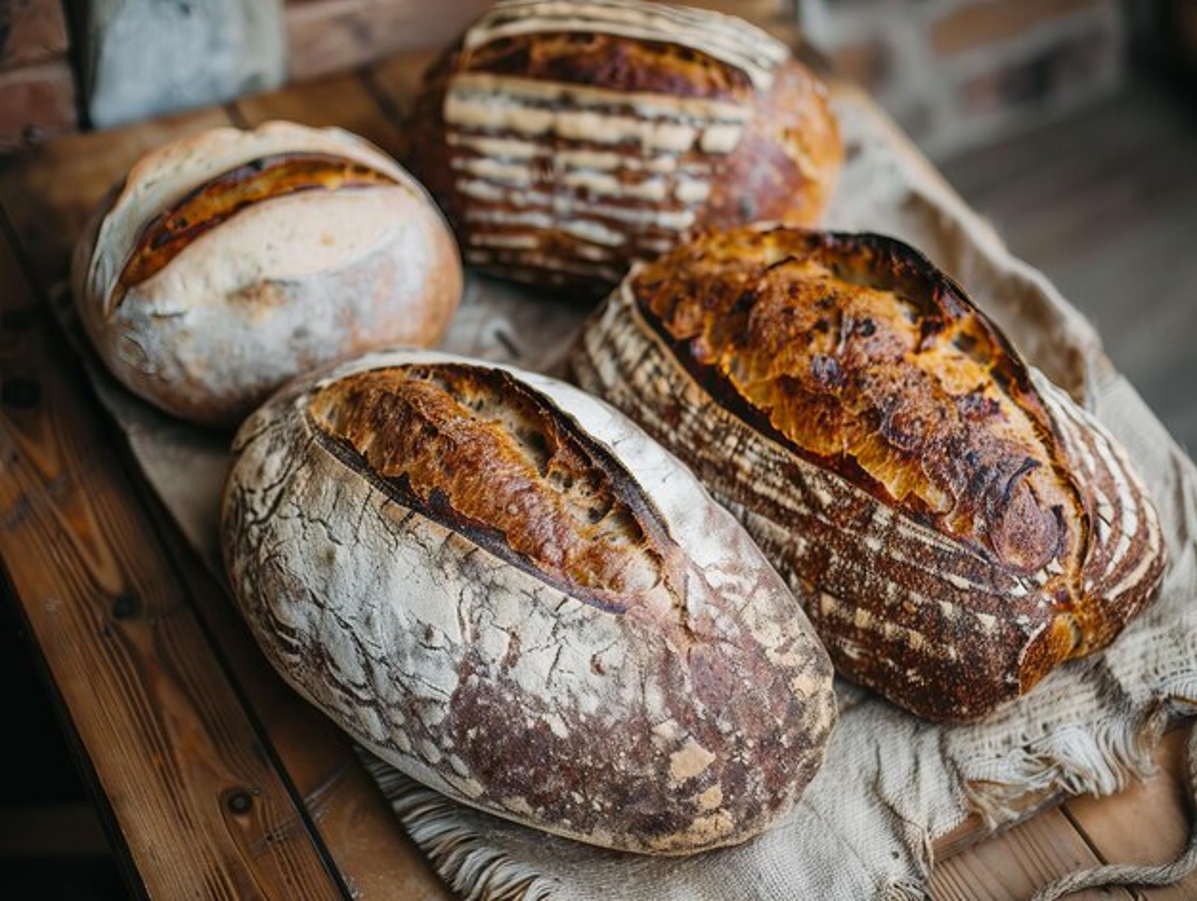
Pick the nearer of the surface at (637, 121) and the surface at (993, 471). Format: JSON
=> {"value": "surface at (993, 471)"}
Please give distance of the flour-dusted bread loaf at (522, 603) from the surface at (767, 102). (in centimeters) Roughly is fine. Format: JSON
=> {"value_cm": 29}
farther from camera: the surface at (767, 102) or the surface at (1064, 490)? Format: JSON
=> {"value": "surface at (767, 102)"}
Depth reading at the flour-dusted bread loaf at (522, 603) (centimeters)? Roughly is fine. Format: JSON
=> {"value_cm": 77}
how far between the surface at (1064, 490) and the surface at (637, 121)
(in centimeters) Roughly is fine. Format: JSON
=> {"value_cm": 25}
